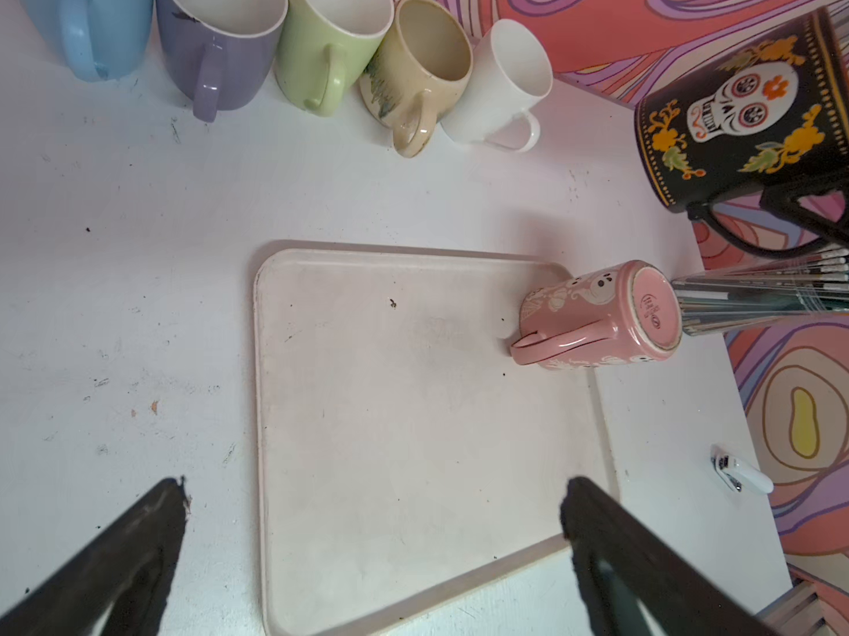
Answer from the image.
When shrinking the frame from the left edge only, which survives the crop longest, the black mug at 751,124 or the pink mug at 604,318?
the black mug

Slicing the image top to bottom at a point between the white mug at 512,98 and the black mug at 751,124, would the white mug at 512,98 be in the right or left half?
left

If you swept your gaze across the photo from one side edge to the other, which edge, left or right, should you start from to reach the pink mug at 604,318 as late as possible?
left

